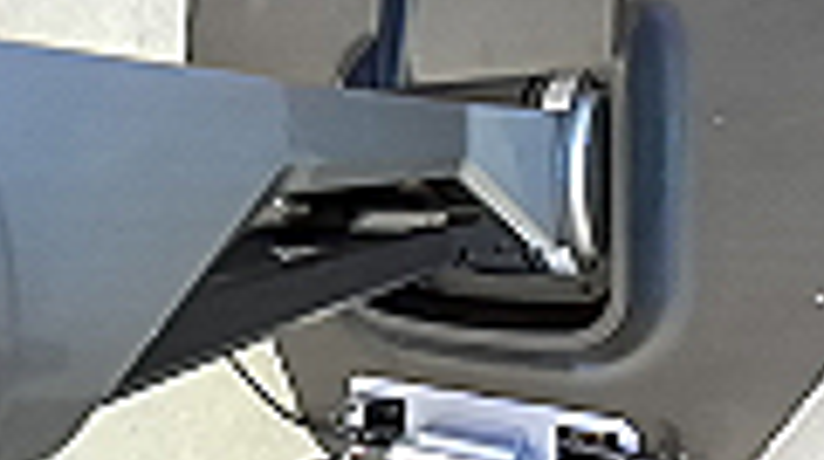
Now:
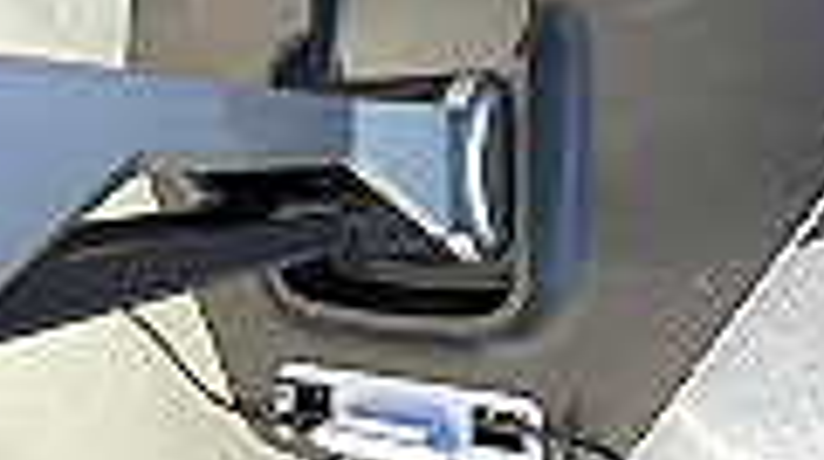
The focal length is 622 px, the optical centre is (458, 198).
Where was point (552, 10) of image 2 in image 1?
[645, 5]
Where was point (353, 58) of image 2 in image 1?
[423, 59]
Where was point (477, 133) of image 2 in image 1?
[580, 137]
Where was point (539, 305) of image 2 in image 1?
[635, 322]
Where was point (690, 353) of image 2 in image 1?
[808, 376]
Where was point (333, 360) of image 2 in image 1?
[405, 374]
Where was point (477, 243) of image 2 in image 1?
[574, 256]
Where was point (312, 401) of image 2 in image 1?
[384, 416]
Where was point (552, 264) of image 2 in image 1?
[652, 277]
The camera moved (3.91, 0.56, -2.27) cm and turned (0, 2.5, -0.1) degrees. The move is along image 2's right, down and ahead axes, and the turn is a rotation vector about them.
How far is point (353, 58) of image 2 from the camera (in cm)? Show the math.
Match in image 1: (423, 59)
Lens distortion: small
With the camera's turn undone = (423, 59) rotated by (0, -2.5, 0.1) degrees = (396, 58)
Disparity in x = 396 - 353 = 43 px
Pixels from centre = 396 - 458 = -62 px
Depth = (focal length * move right - pixels from centre * move ahead) / disparity = (622 * 3.91 - (-62) * (-2.27)) / 43 = (2432.02 - 140.74) / 43 = 2291.28 / 43 = 53.3 cm
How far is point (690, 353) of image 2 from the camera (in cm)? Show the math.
Match in image 1: (808, 376)
Lens distortion: small
With the camera's turn undone = (808, 376) rotated by (0, -2.5, 0.1) degrees = (773, 372)
Disparity in x = 773 - 690 = 83 px
Pixels from centre = 773 - 458 = 315 px
Depth = (focal length * move right - pixels from centre * move ahead) / disparity = (622 * 3.91 - 315 * (-2.27)) / 83 = (2432.02 - (-715.05)) / 83 = 3147.07 / 83 = 37.9 cm
